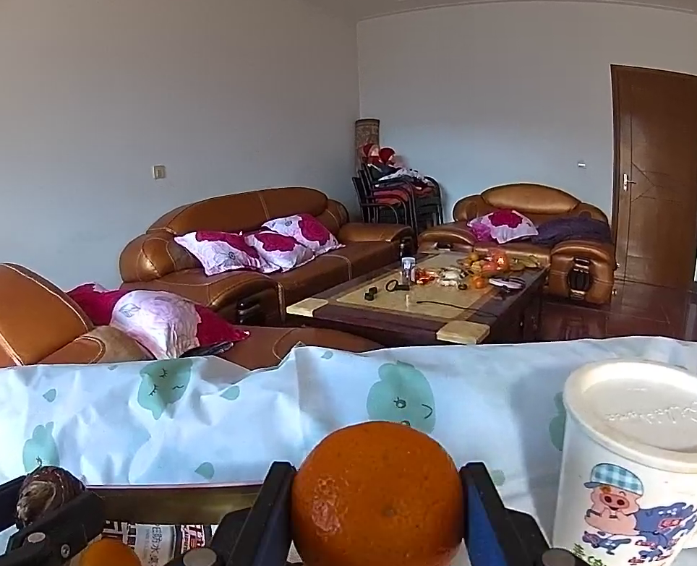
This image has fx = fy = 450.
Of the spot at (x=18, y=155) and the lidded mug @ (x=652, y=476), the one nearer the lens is the lidded mug @ (x=652, y=476).
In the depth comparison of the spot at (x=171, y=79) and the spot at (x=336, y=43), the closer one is the spot at (x=171, y=79).
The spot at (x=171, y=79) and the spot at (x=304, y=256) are 1.61 m apart.
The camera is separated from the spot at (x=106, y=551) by 0.17 m.
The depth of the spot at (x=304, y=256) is 2.85 m.
